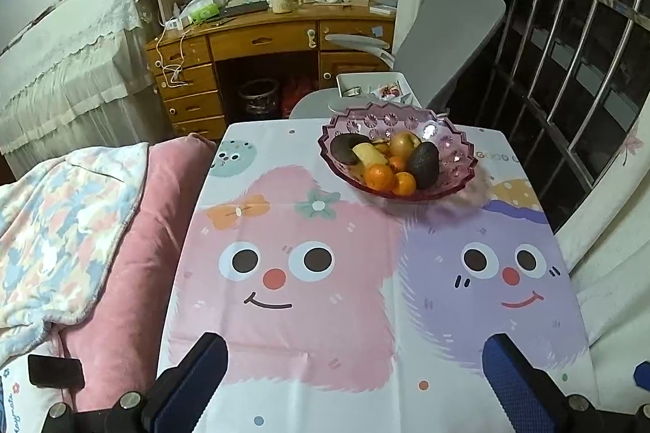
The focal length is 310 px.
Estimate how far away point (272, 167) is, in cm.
55.1
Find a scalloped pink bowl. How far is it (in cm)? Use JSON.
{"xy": [376, 120], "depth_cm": 57.2}
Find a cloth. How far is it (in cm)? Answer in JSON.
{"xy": [371, 344], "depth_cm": 38.2}
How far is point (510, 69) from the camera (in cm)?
72.5
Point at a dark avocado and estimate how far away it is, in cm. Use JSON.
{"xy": [423, 163], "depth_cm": 45.8}
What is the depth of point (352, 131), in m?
0.557
